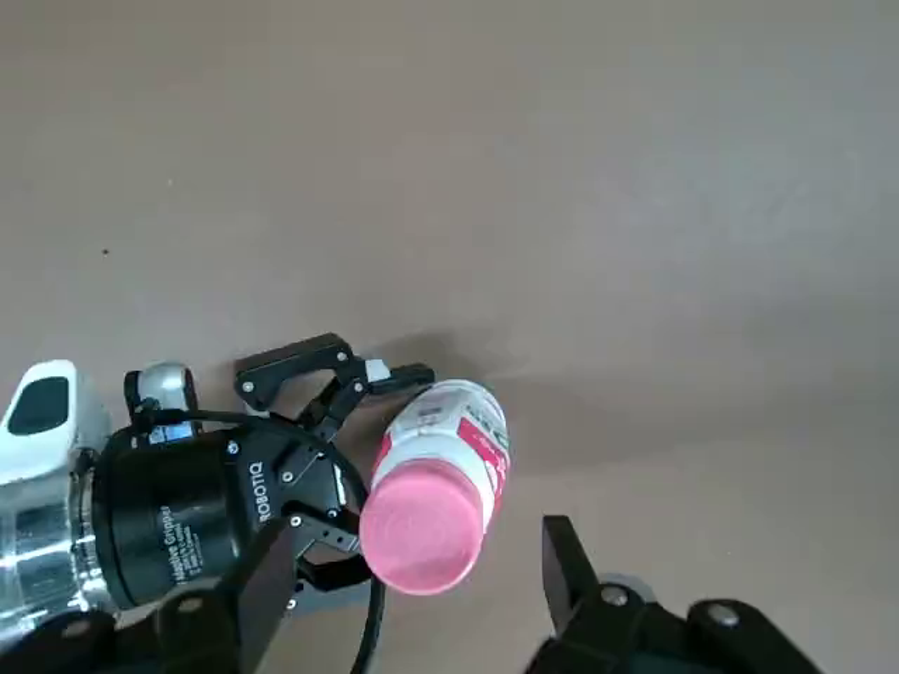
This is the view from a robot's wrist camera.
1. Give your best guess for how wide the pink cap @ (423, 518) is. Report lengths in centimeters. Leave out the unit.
3.8
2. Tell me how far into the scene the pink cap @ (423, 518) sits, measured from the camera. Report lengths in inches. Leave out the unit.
6.6
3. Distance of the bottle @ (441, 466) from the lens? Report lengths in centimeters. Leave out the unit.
18.0
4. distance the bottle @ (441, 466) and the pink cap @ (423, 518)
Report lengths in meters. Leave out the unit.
0.019
